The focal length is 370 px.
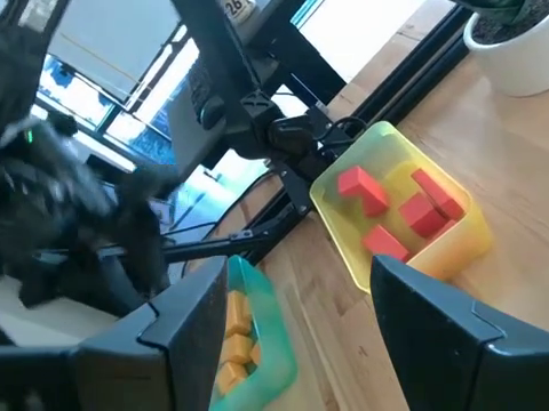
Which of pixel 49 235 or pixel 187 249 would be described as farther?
pixel 187 249

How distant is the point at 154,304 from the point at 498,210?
36.7cm

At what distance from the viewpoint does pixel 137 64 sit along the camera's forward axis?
2.880 m

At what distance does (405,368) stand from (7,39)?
384 millimetres

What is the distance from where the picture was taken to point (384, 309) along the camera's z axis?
95 millimetres

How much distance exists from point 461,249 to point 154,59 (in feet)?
9.922

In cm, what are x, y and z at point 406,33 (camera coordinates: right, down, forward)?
(21.3, -27.8, 60.1)

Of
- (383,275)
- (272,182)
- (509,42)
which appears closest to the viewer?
(383,275)

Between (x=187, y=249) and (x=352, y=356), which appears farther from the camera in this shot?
(x=187, y=249)

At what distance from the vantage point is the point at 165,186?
0.325 metres

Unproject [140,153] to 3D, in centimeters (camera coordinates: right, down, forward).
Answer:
(-123.4, -47.7, 337.9)

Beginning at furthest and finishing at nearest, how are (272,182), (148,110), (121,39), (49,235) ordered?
(148,110)
(121,39)
(272,182)
(49,235)

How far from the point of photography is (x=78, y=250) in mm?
317

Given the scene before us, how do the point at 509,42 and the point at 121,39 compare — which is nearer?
the point at 509,42

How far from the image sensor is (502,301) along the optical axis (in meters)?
0.313

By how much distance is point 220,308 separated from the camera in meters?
0.092

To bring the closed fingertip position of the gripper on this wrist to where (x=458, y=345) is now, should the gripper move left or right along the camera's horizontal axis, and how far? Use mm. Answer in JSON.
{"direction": "right", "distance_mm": 24}

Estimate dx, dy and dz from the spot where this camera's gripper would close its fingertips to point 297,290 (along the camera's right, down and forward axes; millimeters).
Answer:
(23, 95, 389)

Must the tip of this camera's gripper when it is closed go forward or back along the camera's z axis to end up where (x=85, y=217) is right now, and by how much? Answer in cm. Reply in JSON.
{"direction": "forward", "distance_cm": 19.2}

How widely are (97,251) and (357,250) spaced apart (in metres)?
0.262

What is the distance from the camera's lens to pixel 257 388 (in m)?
0.409

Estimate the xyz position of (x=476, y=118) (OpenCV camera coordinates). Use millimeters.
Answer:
(232, -100, 429)

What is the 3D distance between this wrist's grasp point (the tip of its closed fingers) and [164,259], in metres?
0.263

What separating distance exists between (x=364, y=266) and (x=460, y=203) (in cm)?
11.0

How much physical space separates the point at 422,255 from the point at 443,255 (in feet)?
0.078

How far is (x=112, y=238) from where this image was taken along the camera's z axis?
1.052ft

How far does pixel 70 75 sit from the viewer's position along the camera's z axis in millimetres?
2895
